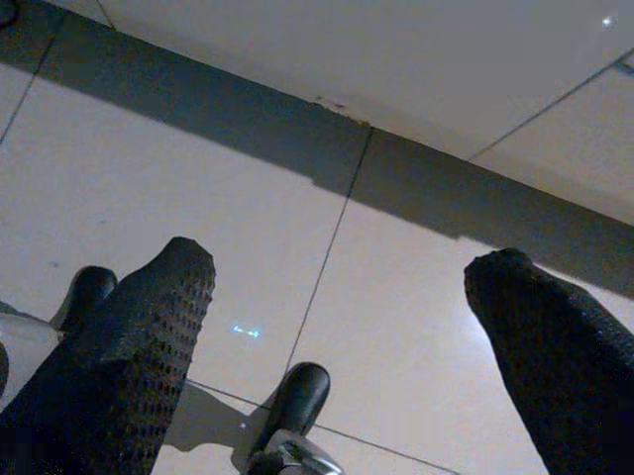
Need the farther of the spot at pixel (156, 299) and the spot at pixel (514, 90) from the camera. the spot at pixel (514, 90)
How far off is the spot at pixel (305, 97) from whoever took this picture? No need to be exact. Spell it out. fifty-nine centimetres
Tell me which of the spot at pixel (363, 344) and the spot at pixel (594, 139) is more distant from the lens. the spot at pixel (363, 344)
